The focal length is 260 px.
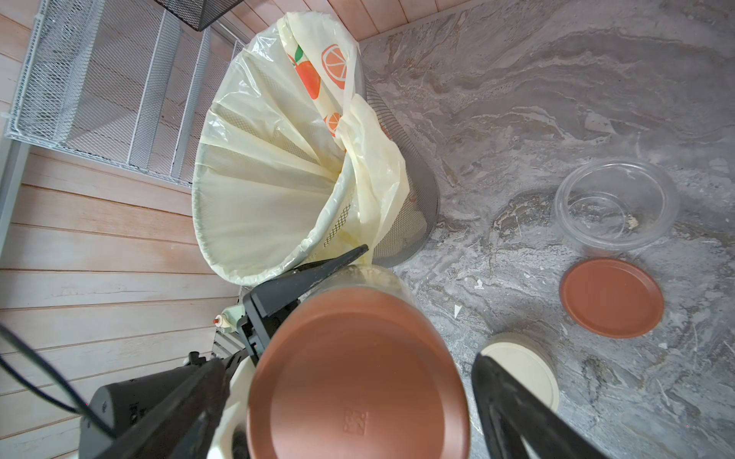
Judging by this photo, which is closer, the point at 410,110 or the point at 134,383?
the point at 134,383

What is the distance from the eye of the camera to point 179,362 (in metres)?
0.685

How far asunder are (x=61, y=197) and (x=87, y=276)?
15.2cm

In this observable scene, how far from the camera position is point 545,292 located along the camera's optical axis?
1.097 feet

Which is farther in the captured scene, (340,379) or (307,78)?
(307,78)

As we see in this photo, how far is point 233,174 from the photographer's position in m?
0.362

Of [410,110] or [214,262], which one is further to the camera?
[410,110]

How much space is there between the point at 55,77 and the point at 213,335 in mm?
628

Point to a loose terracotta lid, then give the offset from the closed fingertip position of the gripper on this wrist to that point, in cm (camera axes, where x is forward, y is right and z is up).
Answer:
(611, 298), offset (19.2, 29.0, -2.5)

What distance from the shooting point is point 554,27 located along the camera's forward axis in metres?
0.369

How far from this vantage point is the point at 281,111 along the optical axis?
362 millimetres

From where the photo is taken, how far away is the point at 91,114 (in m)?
0.463

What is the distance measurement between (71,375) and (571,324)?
88.5 cm

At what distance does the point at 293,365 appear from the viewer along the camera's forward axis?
8.8 centimetres

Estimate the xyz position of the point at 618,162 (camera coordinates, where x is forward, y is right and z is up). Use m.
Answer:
(0.312, 0.324, 0.073)

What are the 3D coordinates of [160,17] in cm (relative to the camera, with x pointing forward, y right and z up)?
(50.1, -37.6, 38.3)

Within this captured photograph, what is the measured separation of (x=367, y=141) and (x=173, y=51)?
0.587 m

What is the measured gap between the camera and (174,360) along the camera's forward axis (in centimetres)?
67.4

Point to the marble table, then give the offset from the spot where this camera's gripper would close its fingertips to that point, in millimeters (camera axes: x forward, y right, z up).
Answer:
[596,79], offset (238, 317, 229)
